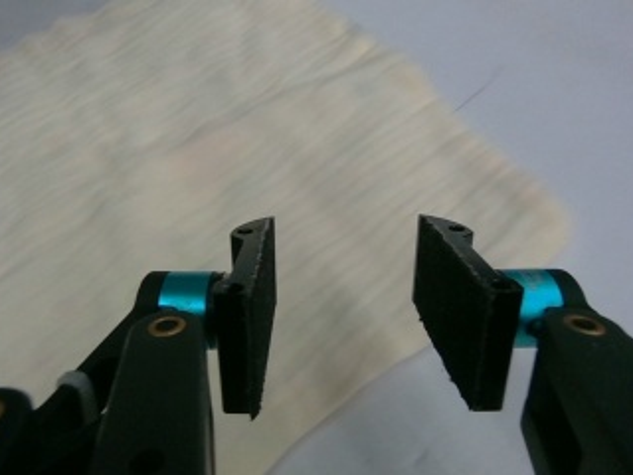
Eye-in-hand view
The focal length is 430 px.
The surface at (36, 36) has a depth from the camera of 27 centimeters.
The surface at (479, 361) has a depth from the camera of 8 centimeters.
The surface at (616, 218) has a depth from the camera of 19 centimeters.
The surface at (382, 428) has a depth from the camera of 15 centimeters.
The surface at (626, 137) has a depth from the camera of 21 centimeters.
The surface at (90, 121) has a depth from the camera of 23 centimeters.
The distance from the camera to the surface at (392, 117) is 22 centimeters.
